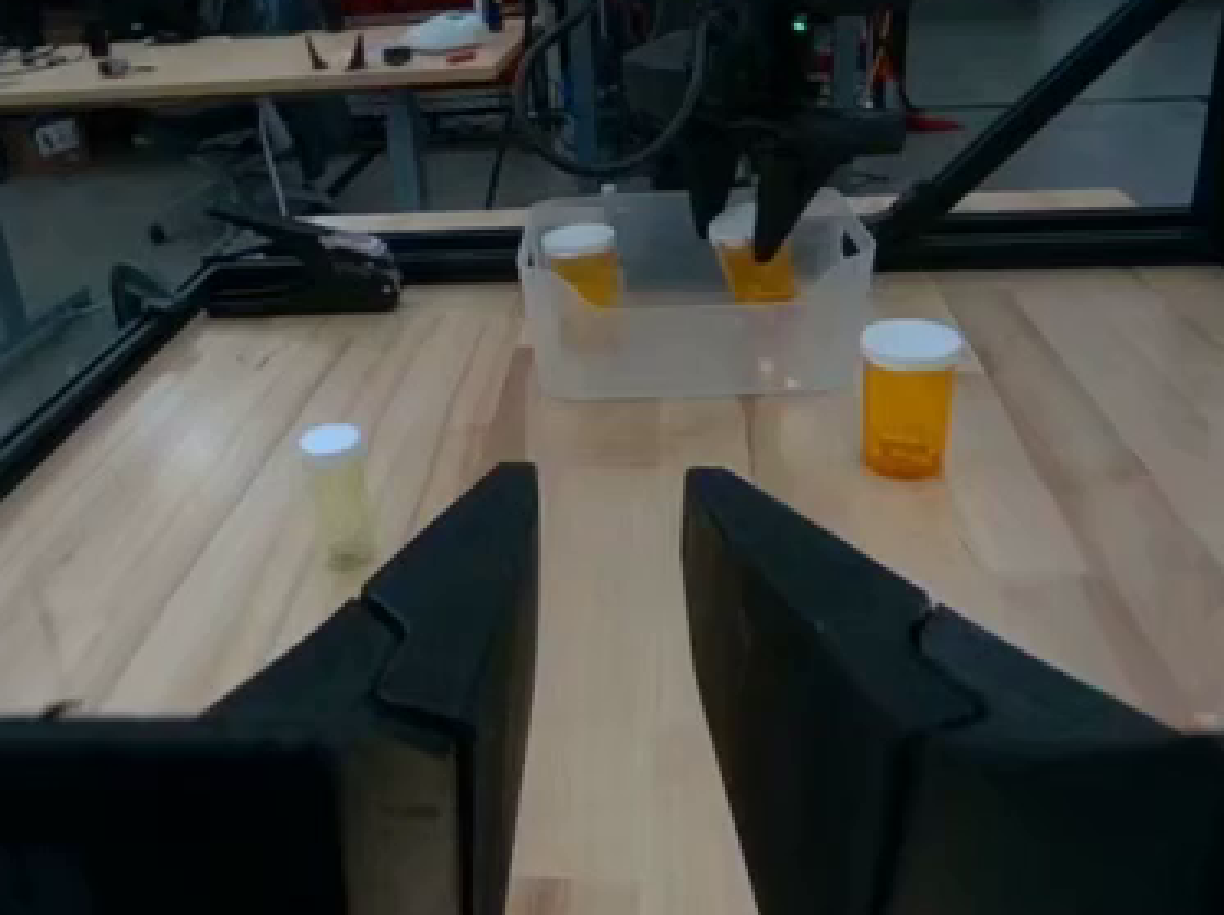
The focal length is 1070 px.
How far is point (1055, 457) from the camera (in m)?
0.513
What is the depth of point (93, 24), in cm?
282.6
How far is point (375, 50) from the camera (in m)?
2.388
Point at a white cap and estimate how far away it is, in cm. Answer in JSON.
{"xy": [907, 345], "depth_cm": 49.7}
